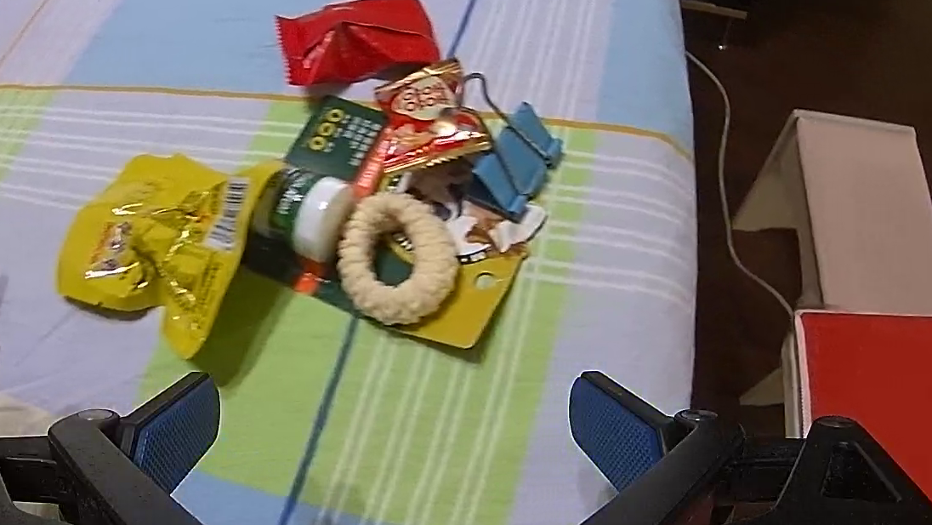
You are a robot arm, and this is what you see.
[request] Is it false that the small white-capped bottle at (306, 216) sits left of the photo's centre? Format: JSON
[reply] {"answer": "no"}
[request] To slide the blue binder clip at (514, 157) toward the small white-capped bottle at (306, 216), which way should I push it, left or right, from the camera's view? Format: JSON
[reply] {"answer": "left"}
